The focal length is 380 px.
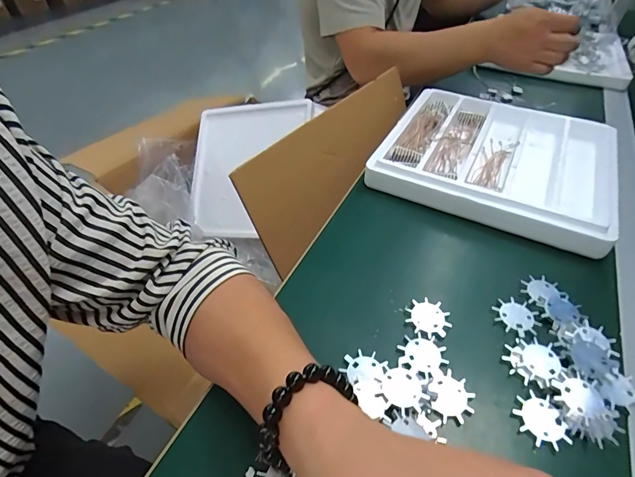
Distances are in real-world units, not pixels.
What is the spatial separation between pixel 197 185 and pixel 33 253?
1.968 feet

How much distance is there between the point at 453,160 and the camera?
51.0 cm

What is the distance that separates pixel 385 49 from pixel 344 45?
88 millimetres

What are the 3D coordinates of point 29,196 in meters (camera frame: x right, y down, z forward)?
(-0.172, -0.025, 0.229)

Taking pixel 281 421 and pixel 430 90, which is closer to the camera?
pixel 281 421

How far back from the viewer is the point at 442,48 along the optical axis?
624 mm

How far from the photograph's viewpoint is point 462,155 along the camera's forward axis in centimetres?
50.8

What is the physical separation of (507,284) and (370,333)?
0.475 feet

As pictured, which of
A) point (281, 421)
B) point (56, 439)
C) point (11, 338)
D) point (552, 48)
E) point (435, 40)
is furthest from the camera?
point (435, 40)

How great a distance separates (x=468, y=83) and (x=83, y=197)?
71.7 centimetres

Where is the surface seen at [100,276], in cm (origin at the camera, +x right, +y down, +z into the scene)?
(-15.8, 2.8, 27.8)

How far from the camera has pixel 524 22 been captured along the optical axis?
540 mm

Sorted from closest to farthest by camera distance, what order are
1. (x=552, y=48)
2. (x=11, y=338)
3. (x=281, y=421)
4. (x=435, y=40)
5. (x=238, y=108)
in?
(x=281, y=421)
(x=11, y=338)
(x=552, y=48)
(x=435, y=40)
(x=238, y=108)

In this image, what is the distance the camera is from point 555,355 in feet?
1.021

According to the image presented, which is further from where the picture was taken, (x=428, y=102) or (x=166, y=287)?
(x=428, y=102)

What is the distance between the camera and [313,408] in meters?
0.179

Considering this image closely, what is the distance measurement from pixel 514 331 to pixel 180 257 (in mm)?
295

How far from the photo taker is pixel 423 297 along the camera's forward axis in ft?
1.178

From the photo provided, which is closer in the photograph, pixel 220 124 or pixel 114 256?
pixel 114 256

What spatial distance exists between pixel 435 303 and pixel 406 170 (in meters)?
0.173

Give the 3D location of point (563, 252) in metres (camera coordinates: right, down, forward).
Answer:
(0.261, 0.015, 0.404)

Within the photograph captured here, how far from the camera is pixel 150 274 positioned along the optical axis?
0.303 m

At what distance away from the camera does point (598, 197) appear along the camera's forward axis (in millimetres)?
516
